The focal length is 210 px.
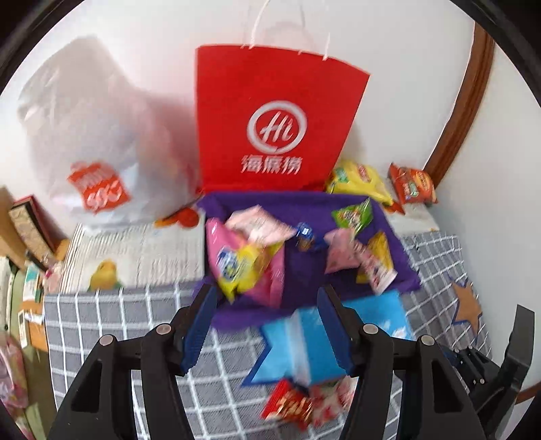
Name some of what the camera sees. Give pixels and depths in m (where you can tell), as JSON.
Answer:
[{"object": "red snack packet", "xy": [291, 406], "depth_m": 0.173}, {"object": "red paper bag", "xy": [274, 118], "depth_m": 0.254}, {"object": "blue pack", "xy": [304, 345], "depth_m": 0.192}, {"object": "small blue candy", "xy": [306, 235], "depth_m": 0.328}, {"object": "green packet", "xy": [352, 213], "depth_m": 0.362}, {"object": "white plastic bag", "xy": [91, 142]}]

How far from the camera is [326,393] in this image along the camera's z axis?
0.601 feet

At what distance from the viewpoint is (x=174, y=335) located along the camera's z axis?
0.070 metres

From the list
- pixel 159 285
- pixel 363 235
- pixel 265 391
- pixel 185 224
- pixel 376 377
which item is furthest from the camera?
pixel 363 235

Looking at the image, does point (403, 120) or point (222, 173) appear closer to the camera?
point (222, 173)

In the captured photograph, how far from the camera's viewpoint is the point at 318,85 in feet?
0.703

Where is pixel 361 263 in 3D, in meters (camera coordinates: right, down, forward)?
(0.144, 0.044, 0.291)

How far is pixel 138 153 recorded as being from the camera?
0.210 meters

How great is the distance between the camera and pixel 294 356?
0.217 metres

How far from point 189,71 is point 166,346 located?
1.249ft

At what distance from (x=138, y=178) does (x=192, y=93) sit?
185 mm

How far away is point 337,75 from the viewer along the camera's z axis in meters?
0.201

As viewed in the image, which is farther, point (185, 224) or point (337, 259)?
point (185, 224)

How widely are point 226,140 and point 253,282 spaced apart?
0.646 feet

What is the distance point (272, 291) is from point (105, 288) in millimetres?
252

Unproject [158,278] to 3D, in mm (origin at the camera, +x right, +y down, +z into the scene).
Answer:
(-159, 64, 269)

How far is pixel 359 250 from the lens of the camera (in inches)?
11.96

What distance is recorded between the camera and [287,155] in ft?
1.007
